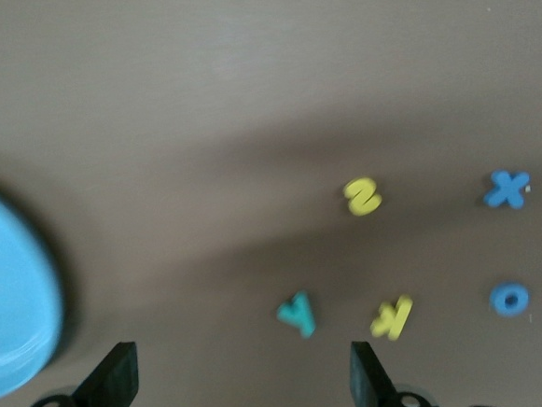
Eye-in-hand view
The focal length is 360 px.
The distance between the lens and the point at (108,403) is 5 inches.
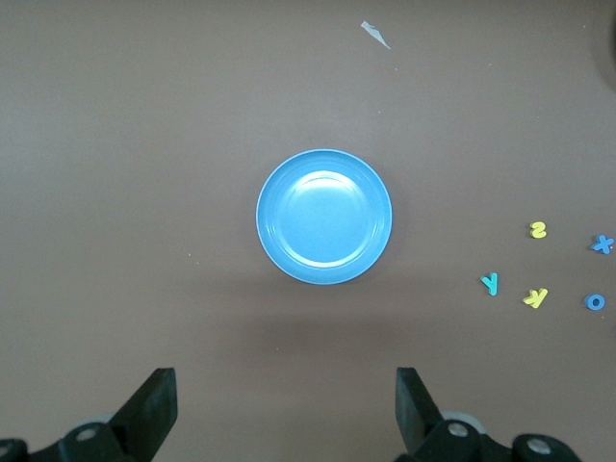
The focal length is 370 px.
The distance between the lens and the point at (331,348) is 23 inches.
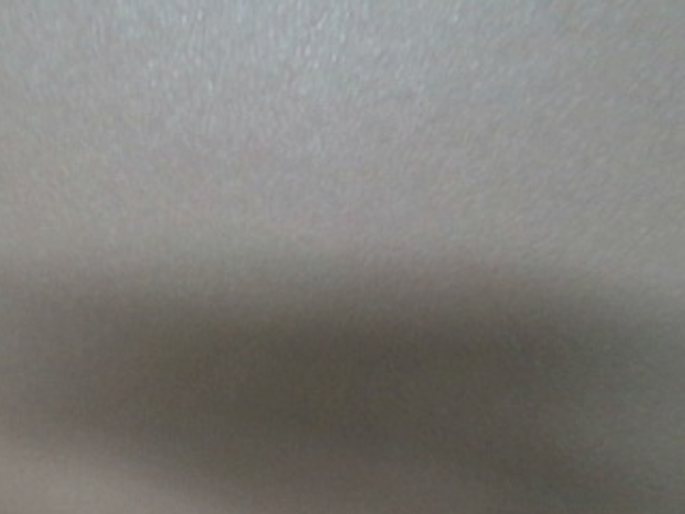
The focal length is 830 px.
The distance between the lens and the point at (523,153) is 5 inches.
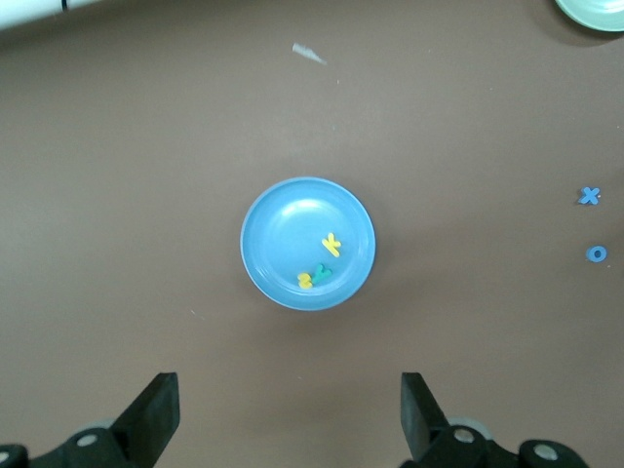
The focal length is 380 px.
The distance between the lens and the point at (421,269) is 23 inches.
